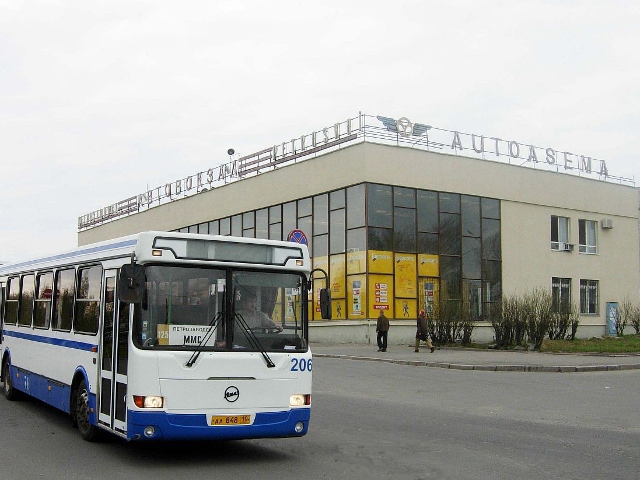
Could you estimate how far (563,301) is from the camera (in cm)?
3412

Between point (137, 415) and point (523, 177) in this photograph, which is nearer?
point (137, 415)

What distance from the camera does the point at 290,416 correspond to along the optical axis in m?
8.55

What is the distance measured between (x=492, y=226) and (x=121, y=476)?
34448 mm

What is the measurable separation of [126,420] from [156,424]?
0.39 metres

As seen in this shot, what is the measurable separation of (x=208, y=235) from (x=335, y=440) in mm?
3242

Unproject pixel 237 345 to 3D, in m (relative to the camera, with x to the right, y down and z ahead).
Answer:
(-0.91, 1.16, 8.41)

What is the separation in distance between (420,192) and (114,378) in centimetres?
3018

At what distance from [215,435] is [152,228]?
47.0 m

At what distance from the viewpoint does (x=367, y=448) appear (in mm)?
9362

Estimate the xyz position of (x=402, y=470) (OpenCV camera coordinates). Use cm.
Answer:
(87, 243, 809)

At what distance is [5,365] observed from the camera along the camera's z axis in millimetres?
14346

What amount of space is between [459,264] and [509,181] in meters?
5.81

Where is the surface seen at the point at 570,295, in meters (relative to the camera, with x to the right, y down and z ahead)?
(14.18, 3.13, 43.38)

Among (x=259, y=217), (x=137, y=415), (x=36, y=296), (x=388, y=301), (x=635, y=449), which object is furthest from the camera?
(x=259, y=217)

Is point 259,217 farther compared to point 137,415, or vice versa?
point 259,217

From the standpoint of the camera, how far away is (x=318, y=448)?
9289 millimetres

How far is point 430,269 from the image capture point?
37.6 metres

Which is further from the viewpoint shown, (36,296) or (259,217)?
(259,217)

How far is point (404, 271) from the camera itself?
36.5 meters

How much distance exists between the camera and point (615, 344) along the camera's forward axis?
31796 mm

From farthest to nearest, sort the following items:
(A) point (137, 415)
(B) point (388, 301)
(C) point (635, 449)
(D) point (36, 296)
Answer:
(B) point (388, 301)
(D) point (36, 296)
(C) point (635, 449)
(A) point (137, 415)

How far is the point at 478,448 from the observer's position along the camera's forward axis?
9486 millimetres
